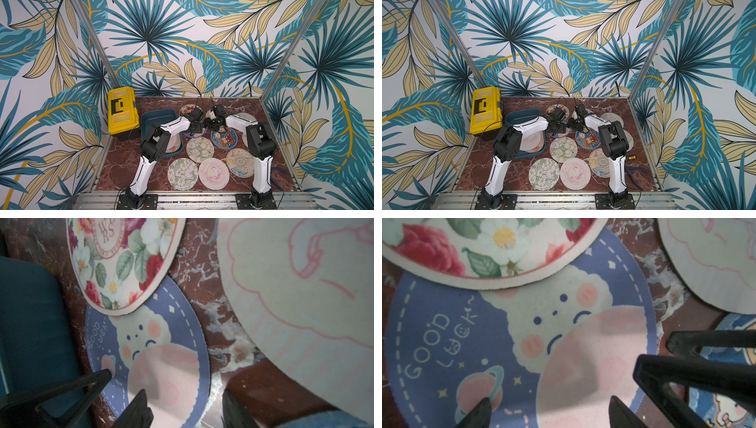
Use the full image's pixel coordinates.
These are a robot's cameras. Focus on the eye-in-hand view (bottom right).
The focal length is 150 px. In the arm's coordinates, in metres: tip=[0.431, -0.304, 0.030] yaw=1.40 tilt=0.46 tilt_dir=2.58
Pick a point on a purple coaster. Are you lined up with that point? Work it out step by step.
Purple coaster: at (476, 336)
Going straight down, the gripper lands at: (547, 395)
Offset right in the image ~ -0.046 m
Offset up in the image ~ 0.041 m
Image right, in the arm's axes = (cos(yaw), sin(yaw)) = (cos(1.40), sin(1.40)) = (0.170, 0.985)
Image up, in the arm's axes = (-sin(yaw), cos(yaw)) = (-0.985, 0.170)
Move = offset right * image right + offset up * image up = -0.046 * (0.170, 0.985) + 0.041 * (-0.985, 0.170) = (-0.048, -0.038) m
Goal = tip + move = (0.431, -0.304) + (-0.048, -0.038) = (0.383, -0.342) m
Length of the move = sqrt((-0.048)**2 + (-0.038)**2) = 0.061 m
Lined up (within 0.02 m)? 0.061 >= 0.02, so no
